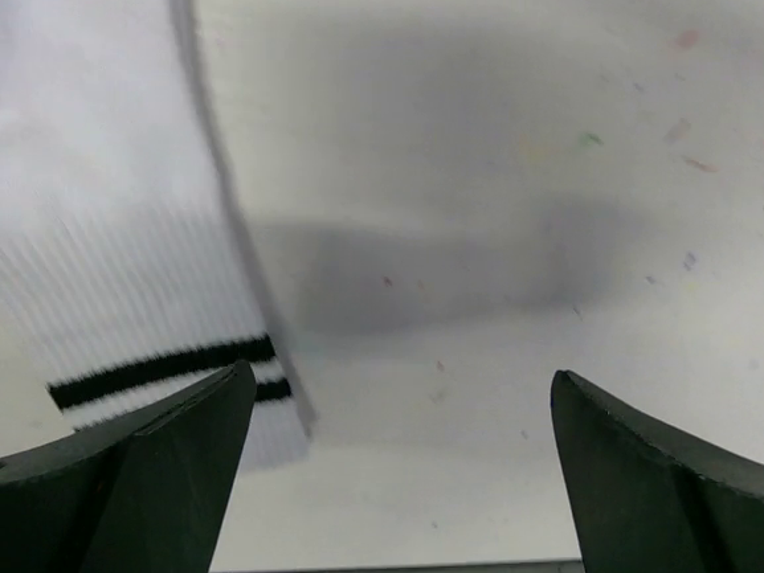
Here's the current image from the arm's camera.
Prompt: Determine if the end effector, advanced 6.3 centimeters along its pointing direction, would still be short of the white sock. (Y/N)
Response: N

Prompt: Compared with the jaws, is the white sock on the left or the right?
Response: Left

